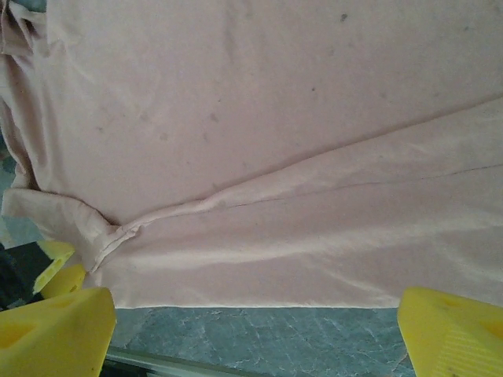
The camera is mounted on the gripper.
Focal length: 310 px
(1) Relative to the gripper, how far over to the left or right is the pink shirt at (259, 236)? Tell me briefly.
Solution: Estimate: 0.4 centimetres to the right.
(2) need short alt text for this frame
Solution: Wrinkled item laid out below a robot gripper
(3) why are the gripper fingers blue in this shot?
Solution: They're not blue, they're yellow.
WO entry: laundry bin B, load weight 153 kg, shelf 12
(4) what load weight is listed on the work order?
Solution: 153 kg
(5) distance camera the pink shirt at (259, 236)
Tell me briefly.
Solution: The depth is 25.2 centimetres.
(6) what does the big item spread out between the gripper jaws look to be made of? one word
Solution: Fabric
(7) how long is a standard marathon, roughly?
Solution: About 42 km
